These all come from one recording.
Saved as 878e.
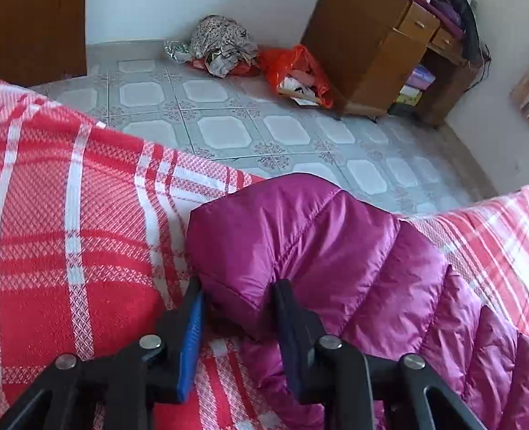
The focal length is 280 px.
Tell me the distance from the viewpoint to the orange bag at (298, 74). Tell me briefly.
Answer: 121.9 cm.
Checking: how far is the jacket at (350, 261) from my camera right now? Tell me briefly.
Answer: 13.7 cm, roughly.
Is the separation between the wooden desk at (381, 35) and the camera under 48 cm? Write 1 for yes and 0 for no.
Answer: 0
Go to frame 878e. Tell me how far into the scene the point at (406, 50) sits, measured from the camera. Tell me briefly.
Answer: The camera is 103.0 cm from the point at (406, 50).
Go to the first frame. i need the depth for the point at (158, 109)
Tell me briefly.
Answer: It's 99.9 cm away.
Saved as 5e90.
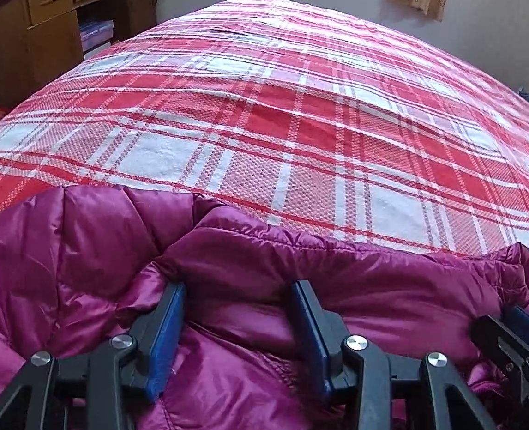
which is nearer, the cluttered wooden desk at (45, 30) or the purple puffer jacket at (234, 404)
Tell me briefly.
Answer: The purple puffer jacket, it seems.
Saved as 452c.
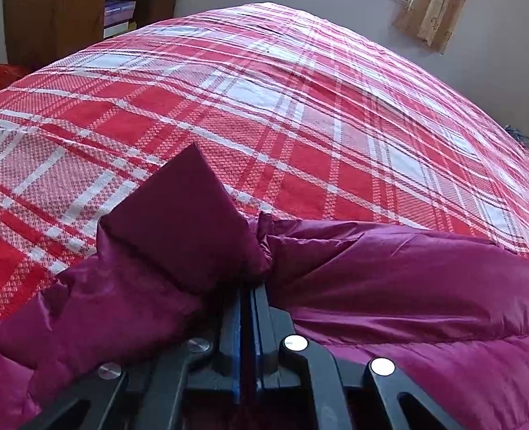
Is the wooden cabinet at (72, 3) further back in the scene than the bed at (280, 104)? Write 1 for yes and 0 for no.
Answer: 1
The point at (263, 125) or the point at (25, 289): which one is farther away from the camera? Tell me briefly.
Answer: Probably the point at (263, 125).
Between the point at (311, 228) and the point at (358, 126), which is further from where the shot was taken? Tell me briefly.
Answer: It's the point at (358, 126).
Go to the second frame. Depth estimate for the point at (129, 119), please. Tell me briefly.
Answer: Roughly 19.1 cm from the viewpoint.
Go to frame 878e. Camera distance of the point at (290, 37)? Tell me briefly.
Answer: Somewhere near 138.3 cm.
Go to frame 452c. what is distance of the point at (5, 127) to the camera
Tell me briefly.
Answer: 12.8 cm.
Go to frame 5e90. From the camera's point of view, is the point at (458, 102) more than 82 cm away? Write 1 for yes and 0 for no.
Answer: 0
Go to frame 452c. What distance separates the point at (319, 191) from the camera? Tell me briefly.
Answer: Roughly 18.4 cm from the viewpoint.
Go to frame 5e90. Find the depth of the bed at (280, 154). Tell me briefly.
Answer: Around 18.9 cm.
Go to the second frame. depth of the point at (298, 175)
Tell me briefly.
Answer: Approximately 17.9 cm.
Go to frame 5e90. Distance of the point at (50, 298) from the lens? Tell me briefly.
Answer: 8.0 cm from the camera.
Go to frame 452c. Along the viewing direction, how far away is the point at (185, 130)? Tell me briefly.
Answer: Somewhere near 17.7 cm.
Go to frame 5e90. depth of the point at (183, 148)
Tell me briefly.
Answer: 17.8 cm from the camera.
